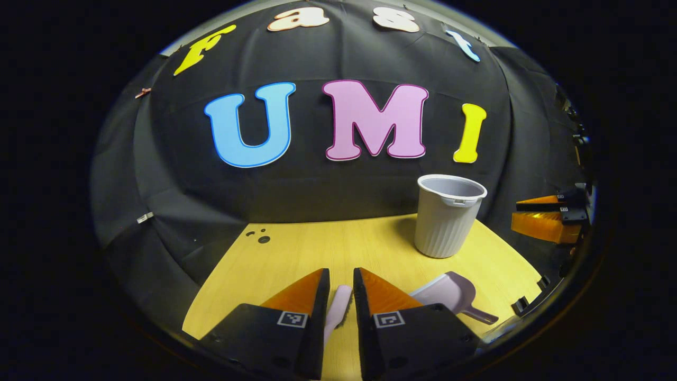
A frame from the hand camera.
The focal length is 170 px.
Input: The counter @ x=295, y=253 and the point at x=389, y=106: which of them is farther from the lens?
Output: I'd go with the counter @ x=295, y=253.
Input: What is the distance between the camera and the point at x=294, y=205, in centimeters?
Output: I'd estimate 51.4 cm.
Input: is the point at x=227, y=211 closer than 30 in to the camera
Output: yep
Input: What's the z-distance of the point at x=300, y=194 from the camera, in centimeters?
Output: It's 49.0 cm away.
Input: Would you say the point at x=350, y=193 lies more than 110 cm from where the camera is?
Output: nope
